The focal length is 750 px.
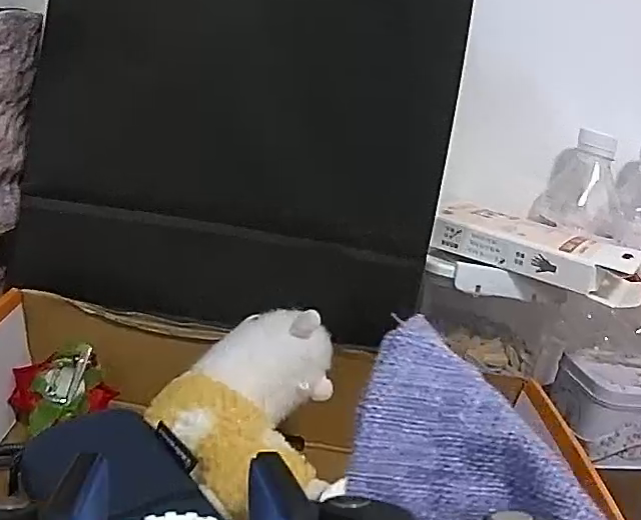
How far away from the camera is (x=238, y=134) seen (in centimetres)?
43.8

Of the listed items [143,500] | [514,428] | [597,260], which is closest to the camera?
[514,428]

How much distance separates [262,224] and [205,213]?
1.39 inches

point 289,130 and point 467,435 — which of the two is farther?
point 289,130

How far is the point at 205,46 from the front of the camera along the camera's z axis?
423 millimetres

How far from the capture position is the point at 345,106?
0.437 m

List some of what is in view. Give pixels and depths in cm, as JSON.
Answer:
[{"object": "black paper bag", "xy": [243, 100], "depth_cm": 43.3}, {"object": "plush toy", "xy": [243, 390], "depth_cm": 37.5}, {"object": "red-green trinket", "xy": [59, 385], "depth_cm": 39.9}, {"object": "small tin", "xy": [626, 409], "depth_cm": 49.6}]

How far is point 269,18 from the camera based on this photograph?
42.3cm

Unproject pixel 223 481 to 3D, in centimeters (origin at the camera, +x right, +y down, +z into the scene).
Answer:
(-4.2, 10.2, 33.0)

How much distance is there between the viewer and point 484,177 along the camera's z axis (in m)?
0.583

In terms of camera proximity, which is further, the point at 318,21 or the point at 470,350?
the point at 470,350

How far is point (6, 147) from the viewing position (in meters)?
0.431

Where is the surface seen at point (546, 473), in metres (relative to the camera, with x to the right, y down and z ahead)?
(0.054, 0.049, 0.165)

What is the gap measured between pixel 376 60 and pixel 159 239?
16.9 cm

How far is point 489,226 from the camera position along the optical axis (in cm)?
49.4

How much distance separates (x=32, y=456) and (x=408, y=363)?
0.660 feet

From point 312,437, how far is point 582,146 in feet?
1.006

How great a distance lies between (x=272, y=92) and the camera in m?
0.433
